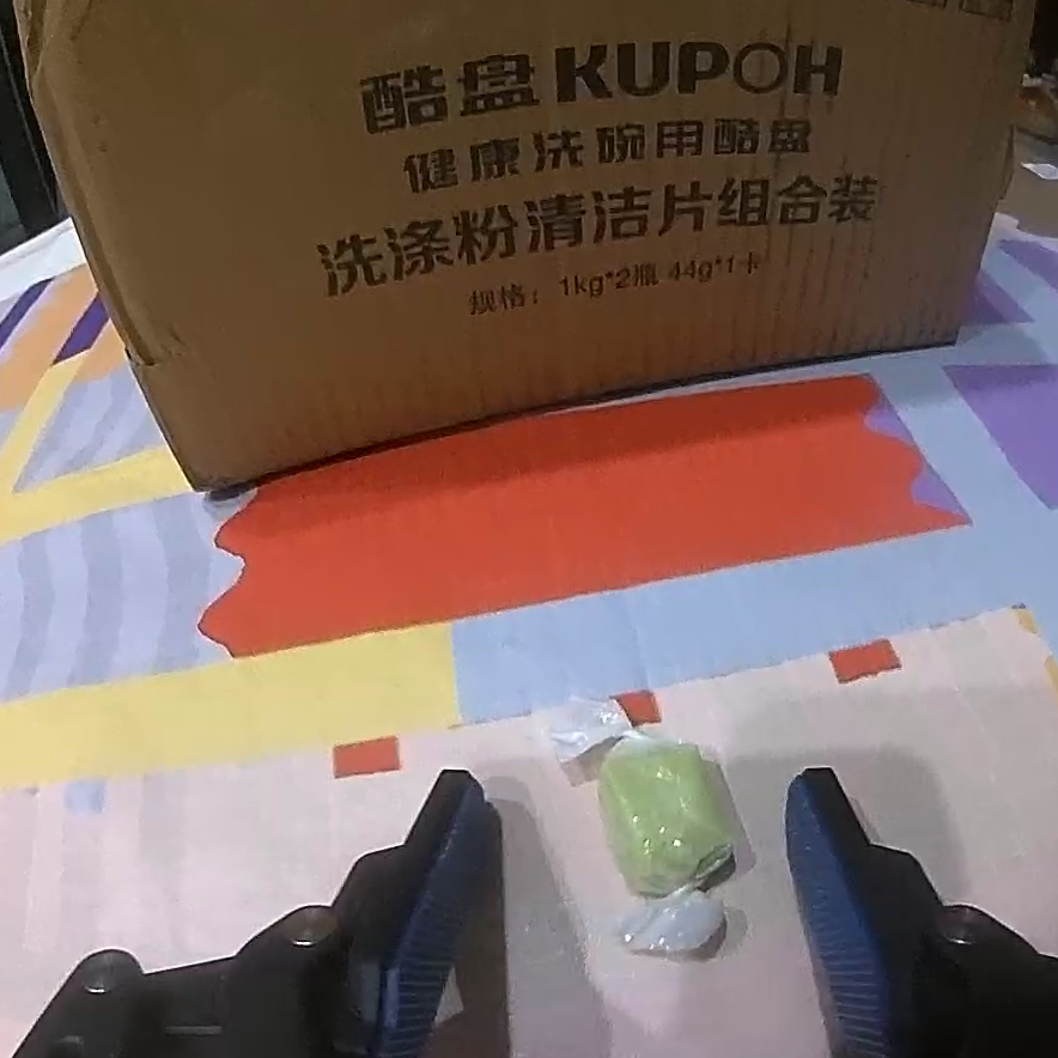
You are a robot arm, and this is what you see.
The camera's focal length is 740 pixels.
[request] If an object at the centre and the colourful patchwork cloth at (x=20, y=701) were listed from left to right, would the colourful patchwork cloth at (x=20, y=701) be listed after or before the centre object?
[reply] before
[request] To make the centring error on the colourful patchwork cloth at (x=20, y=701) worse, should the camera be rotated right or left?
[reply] right
